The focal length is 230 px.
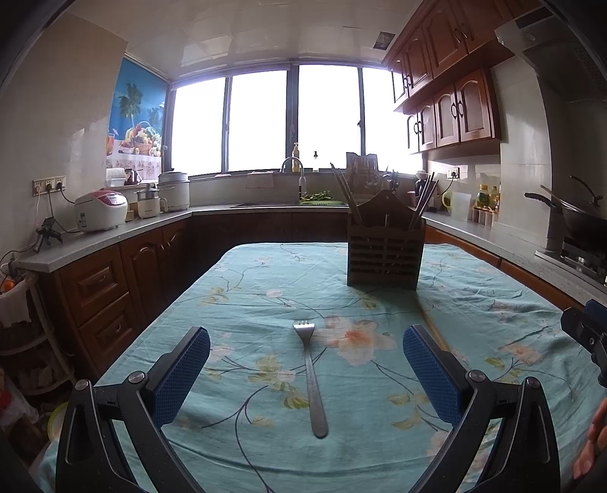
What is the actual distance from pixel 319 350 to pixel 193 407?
17.4 centimetres

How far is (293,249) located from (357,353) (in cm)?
49.4

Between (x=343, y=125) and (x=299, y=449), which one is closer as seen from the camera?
(x=299, y=449)

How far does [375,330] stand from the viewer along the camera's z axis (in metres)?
0.335

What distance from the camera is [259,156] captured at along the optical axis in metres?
1.998

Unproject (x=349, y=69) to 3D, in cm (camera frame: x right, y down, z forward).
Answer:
(42.7, -181.8, 175.3)

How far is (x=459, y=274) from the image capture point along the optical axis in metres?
0.491

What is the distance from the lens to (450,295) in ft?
1.346

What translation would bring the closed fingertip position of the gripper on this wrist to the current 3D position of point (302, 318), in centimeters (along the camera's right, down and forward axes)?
(-0.4, 5.7, 25.3)

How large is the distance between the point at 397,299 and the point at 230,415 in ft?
1.130

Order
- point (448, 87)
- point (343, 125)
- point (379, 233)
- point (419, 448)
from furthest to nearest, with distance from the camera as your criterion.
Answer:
point (343, 125) → point (448, 87) → point (379, 233) → point (419, 448)

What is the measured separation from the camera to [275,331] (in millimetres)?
349

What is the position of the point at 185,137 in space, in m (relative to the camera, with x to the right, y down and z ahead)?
(-1.219, -1.266, 2.031)

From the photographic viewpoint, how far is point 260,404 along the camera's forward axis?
0.216m

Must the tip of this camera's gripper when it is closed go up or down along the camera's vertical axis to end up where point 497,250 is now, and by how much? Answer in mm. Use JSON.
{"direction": "up", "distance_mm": 72}

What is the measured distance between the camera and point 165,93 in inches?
71.85

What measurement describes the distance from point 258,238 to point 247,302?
1134 mm

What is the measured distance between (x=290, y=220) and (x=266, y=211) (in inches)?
6.54

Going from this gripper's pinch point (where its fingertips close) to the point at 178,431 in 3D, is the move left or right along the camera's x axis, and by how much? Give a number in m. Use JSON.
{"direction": "left", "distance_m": 0.120}

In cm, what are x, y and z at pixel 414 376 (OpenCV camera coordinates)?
(12.6, 13.2, 23.6)

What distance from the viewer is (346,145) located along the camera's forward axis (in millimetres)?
1997

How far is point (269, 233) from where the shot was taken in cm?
150.0

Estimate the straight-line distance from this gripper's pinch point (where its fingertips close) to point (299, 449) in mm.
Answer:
131

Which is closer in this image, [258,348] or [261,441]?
[261,441]

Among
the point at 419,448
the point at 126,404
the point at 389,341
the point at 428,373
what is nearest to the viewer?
the point at 126,404

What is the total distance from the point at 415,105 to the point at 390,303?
212.4cm

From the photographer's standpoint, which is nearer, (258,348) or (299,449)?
(299,449)
